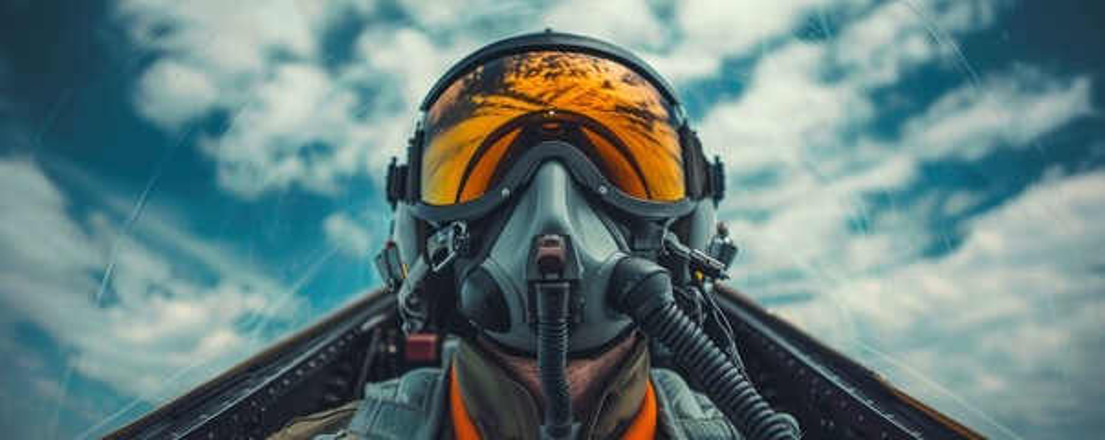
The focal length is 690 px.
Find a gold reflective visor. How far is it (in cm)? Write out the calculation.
Location: (550, 110)
Edge pixels: (424, 127), (678, 125)
Span in the image = √((678 − 424)² + (127 − 125)²) = 254 px
Actual span ≈ 22.6 cm
Distance from the camera = focal length × actual span ÷ span in the image = 690 × 22.6 ÷ 254 = 61.4 cm
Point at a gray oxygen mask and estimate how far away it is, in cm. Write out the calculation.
Location: (545, 263)
Edge pixels: (523, 352), (570, 171)
Span in the image = √((570 − 523)² + (352 − 171)²) = 187 px
Actual span ≈ 14.3 cm
Distance from the camera = focal length × actual span ÷ span in the image = 690 × 14.3 ÷ 187 = 52.8 cm
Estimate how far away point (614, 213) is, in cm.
57.0
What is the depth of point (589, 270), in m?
0.513
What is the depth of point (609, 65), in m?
0.640
